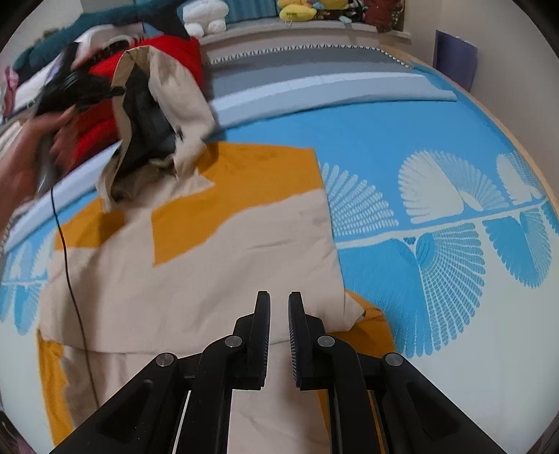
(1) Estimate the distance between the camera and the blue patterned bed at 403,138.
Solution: Around 14.4 inches
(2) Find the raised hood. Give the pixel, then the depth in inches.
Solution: 174,99, 13.4 inches
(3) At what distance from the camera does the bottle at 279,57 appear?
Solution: I'd need a view that shows the bottle, and this one doesn't.
